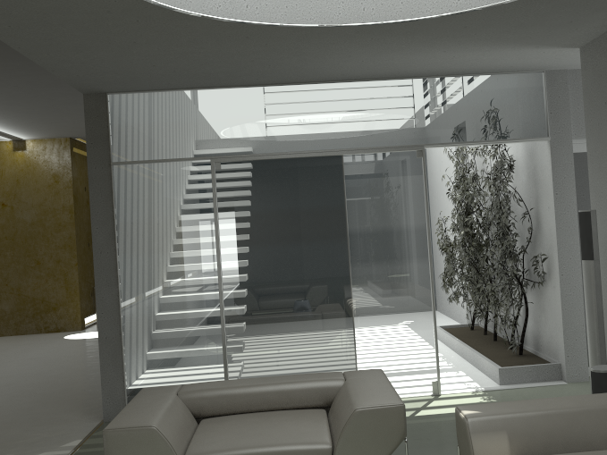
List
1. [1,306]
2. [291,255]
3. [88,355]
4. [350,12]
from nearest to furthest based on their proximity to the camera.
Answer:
[350,12], [291,255], [88,355], [1,306]

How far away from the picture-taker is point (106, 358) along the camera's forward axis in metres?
6.64

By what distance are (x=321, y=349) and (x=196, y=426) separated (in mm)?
2207

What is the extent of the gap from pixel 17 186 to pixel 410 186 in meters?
9.14

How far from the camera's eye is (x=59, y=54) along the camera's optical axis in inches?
205

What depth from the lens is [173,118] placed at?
6.66 m

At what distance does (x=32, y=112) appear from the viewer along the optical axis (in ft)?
36.1

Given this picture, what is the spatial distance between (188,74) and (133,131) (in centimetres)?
86

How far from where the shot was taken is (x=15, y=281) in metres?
13.7

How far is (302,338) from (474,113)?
94.3 inches

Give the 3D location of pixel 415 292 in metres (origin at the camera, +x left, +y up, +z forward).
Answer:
(-0.94, -0.55, 6.64)

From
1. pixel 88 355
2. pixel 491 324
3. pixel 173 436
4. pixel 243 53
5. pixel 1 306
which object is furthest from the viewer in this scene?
pixel 1 306

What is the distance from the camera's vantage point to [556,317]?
6.85 meters

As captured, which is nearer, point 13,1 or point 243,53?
point 13,1

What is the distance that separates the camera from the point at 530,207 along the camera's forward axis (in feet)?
24.2

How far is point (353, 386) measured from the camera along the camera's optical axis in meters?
4.42

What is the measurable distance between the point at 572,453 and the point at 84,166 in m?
12.5

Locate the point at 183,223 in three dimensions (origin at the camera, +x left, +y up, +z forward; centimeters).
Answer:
(99, 3, 666)

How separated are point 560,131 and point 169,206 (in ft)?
11.1

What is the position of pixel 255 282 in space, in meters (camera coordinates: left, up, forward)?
(0.40, -0.45, 6.62)

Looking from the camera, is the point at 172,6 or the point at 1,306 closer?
the point at 172,6

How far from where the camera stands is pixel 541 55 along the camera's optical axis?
20.0 feet
